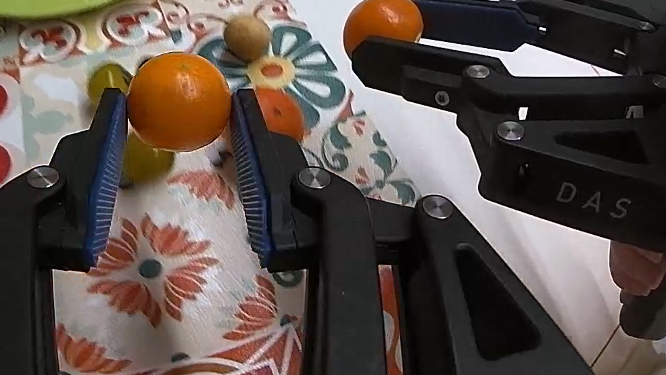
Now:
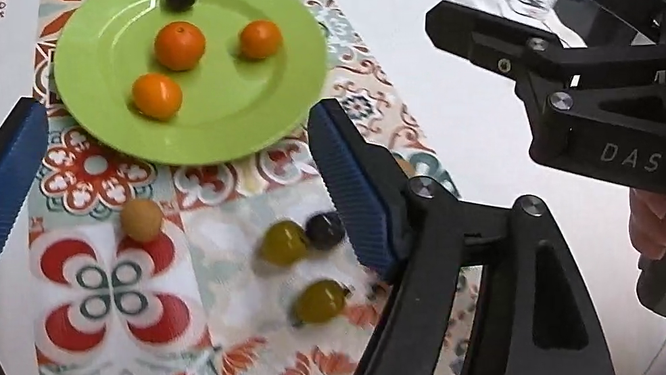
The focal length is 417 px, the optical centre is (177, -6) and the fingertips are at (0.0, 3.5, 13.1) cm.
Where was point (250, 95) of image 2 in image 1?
out of view
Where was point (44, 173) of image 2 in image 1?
out of view
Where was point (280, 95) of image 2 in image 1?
out of view
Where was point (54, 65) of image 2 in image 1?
out of view
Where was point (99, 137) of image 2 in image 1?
out of view
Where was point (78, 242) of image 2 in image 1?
out of view
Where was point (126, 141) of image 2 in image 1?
out of view
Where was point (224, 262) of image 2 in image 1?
[53, 113]
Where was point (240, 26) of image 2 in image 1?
out of view
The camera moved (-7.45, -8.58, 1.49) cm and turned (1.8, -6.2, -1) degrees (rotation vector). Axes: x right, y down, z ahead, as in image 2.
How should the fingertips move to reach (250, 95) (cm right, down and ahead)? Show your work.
Match in image 1: out of view, so can't triangulate
Depth ≈ 30.4 cm
Right of the camera ≈ 5.5 cm
Down from the camera ≈ 7.6 cm
From the fingertips = (right, down, depth) - fingertips = (5.5, 7.6, 30.4) - (0.0, 3.5, 13.1) = (5.5, 4.1, 17.3) cm
Between the fingers? no
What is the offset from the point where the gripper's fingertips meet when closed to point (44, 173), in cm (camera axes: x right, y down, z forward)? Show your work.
Match in image 1: out of view, so can't triangulate
Depth ≈ 26.0 cm
Right of the camera ≈ -9.2 cm
Down from the camera ≈ 12.5 cm
From the fingertips = (right, down, depth) - fingertips = (-9.2, 12.5, 26.0) - (0.0, 3.5, 13.1) = (-9.2, 9.0, 12.9) cm
Between the fingers? no
